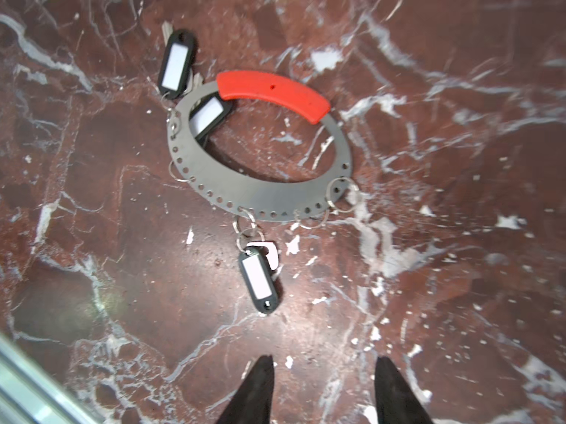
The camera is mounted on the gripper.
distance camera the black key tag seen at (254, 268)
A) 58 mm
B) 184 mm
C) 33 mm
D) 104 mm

B) 184 mm

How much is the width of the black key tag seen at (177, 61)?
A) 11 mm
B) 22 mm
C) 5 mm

B) 22 mm

